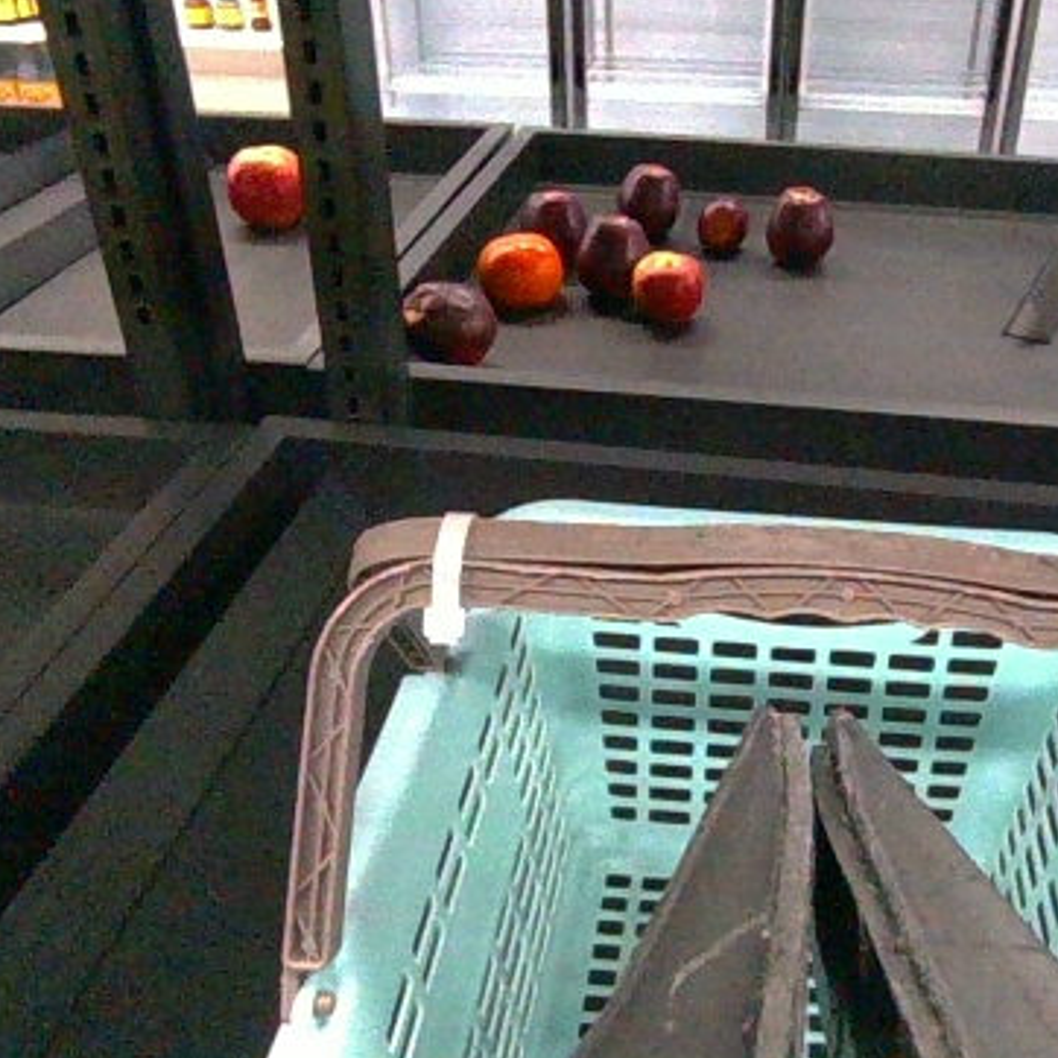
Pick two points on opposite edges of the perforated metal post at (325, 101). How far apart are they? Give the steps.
True size ≈ 5.4 cm
Edge pixels: (294, 105), (378, 96)
Apparent size = sqrt((378 - 294)^2 + (105 - 96)^2) = 84 px
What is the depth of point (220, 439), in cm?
84.9
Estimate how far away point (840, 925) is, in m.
0.082
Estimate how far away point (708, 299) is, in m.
1.264
